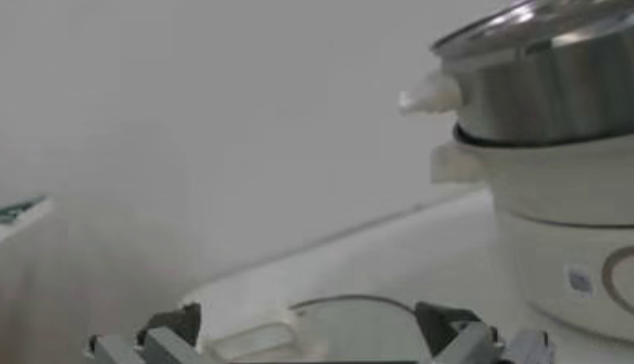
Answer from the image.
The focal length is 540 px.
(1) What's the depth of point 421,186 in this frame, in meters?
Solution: 0.753 m
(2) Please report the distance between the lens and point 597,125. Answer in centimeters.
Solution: 30.6 cm
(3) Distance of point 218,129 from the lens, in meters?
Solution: 0.749 m
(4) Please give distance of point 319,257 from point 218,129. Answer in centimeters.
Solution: 22.7 cm
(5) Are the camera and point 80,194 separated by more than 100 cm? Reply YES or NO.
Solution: NO
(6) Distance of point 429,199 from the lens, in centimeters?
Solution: 75.7 cm
